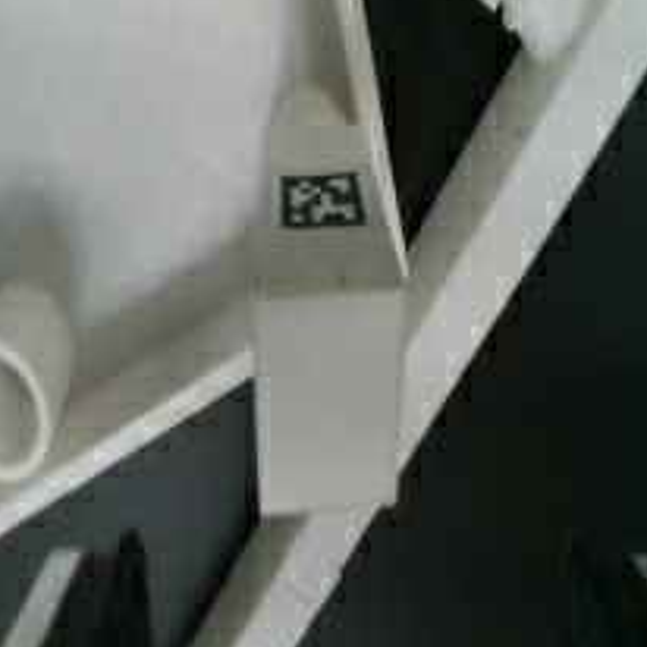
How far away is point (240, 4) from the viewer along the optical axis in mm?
163

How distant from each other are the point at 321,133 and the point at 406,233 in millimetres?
58

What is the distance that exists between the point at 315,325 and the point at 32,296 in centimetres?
13.4

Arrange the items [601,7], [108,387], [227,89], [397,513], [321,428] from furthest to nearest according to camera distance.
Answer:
[397,513] > [108,387] > [227,89] > [601,7] > [321,428]

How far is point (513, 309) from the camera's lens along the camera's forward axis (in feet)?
0.69

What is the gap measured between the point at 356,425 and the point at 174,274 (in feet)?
0.34

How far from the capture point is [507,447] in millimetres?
232

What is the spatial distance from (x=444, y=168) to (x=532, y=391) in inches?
3.06

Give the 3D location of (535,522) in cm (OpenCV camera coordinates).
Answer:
(10.6, 5.6, 24.8)

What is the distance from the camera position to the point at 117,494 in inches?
8.48

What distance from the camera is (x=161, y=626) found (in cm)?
24.3

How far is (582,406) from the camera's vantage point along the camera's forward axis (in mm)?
229

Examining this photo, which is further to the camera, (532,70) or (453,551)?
(453,551)

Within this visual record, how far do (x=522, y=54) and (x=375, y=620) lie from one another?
166 mm

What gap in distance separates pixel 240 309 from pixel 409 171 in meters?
0.07

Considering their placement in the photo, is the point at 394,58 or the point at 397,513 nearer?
the point at 394,58

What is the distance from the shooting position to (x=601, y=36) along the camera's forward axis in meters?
0.15

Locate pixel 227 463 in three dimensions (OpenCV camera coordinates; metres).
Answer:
(-0.042, 0.035, 0.218)

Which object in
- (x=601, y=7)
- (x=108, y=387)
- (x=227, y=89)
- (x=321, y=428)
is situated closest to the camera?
(x=321, y=428)

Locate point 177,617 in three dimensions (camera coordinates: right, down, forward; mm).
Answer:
(-71, 80, 242)

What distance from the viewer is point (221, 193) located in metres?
0.18

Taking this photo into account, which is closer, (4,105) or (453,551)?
(4,105)

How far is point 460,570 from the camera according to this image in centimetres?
25.2
